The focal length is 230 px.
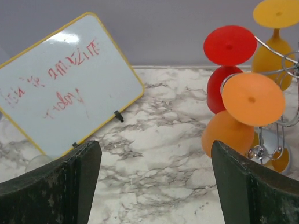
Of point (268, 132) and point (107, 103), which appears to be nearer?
point (268, 132)

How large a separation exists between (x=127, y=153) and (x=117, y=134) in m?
0.07

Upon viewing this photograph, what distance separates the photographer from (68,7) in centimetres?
67.9

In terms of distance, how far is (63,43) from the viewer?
2.052 ft

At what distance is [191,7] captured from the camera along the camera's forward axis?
601mm

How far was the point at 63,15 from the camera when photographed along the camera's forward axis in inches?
27.80

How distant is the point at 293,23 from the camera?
0.33 metres

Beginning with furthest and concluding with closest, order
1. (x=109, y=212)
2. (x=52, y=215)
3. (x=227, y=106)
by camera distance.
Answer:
(x=109, y=212) → (x=227, y=106) → (x=52, y=215)

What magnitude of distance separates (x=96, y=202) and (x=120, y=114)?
25.4 cm

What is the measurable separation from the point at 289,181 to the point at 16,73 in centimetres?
66.1

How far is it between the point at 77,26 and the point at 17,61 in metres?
0.18

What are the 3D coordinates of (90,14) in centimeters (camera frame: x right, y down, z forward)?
(-16.2, -26.9, 63.6)

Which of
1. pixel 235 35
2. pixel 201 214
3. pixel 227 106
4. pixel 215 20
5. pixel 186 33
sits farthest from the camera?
pixel 186 33

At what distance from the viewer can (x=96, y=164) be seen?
0.14 m

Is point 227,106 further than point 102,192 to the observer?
No

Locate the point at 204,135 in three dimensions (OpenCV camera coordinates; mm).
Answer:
(99, 42, 403)

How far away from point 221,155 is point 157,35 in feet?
2.09

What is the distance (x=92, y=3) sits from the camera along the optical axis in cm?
65.0

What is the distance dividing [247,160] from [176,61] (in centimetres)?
71.3

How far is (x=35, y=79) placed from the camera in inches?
24.14

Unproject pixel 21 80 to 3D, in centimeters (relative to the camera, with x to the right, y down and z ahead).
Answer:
(-33.0, -8.0, 60.3)

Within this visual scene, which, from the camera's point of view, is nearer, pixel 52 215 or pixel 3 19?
pixel 52 215

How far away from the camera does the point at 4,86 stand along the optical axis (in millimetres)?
592
